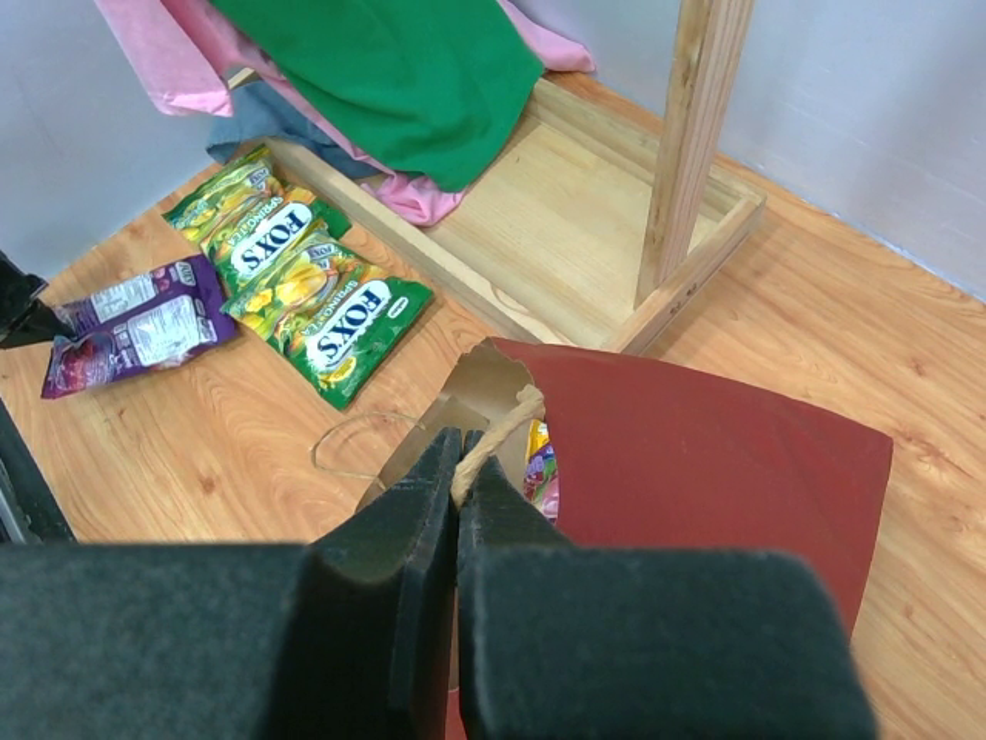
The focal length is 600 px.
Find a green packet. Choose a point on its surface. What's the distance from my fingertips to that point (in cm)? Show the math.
Where the fingertips would meet: at (462, 445), depth ≈ 14.9 cm
Green packet: at (324, 307), depth ≈ 56.3 cm
Ahead = object depth - fingertip depth = 56.3 - 14.9 = 41.4 cm
Right of the fingertips ≈ -14.8 cm
Down from the fingertips ≈ -7.5 cm
Straight-line distance = √(ahead² + right² + down²) = √(41.4² + (-14.8)² + (-7.5)²) = 44.6 cm
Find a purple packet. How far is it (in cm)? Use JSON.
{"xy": [173, 319], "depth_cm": 58.2}
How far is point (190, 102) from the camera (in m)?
0.50
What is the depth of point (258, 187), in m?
0.64
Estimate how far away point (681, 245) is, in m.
0.47
